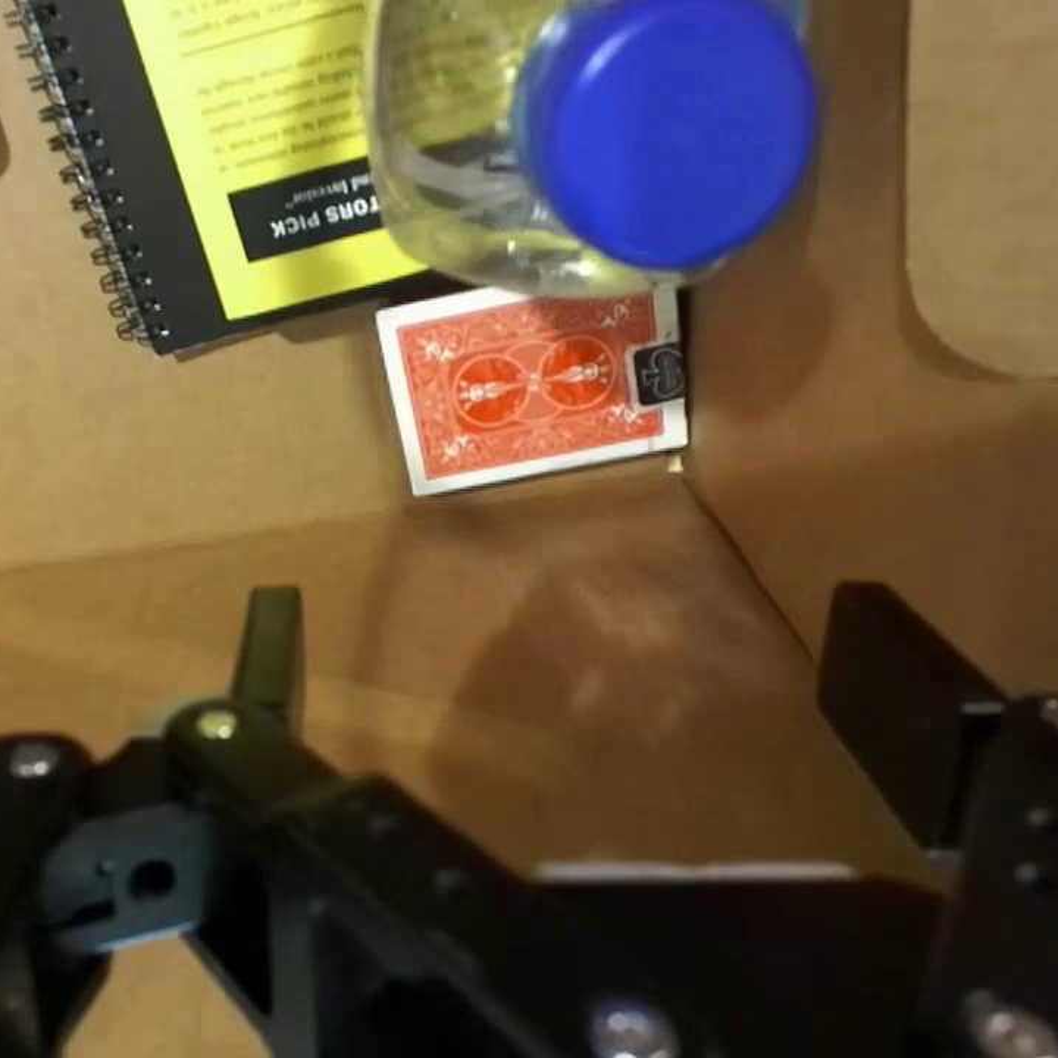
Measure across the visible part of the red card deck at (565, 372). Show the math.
Real size ≈ 8.9 cm
Edges: (394, 405), (683, 351)
Apparent size = sqrt((683 - 394)^2 + (405 - 351)^2) = 294 px
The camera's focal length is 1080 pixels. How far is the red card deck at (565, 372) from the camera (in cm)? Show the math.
Depth = focal length * real size / apparent size = 1080 * 8.9 / 294 = 32.7 cm
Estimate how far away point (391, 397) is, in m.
0.343
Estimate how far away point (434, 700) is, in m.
0.275
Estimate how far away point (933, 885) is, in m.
0.203
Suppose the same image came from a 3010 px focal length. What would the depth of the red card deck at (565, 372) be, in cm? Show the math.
Depth = focal length * real size / apparent size = 3010 * 8.9 / 294 = 91.1 cm
